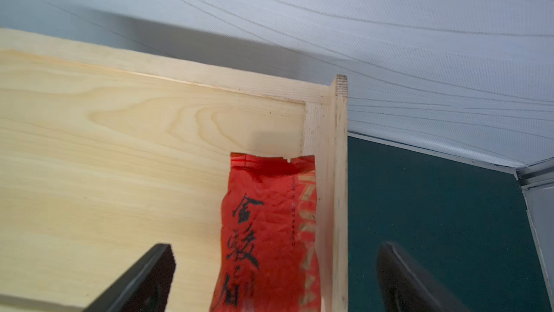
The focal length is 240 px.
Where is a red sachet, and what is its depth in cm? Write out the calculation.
Position in the image: (266, 292)
Endpoints: (221, 247), (315, 250)
Span in the image = √((315 - 221)² + (250 - 247)²) = 94 px
Physical span ≈ 4.8 cm
Distance = focal length · physical span / span in the image = 240 · 4.8 / 94 = 12.3 cm
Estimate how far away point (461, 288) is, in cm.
34.2
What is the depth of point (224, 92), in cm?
19.2
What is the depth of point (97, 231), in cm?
14.2
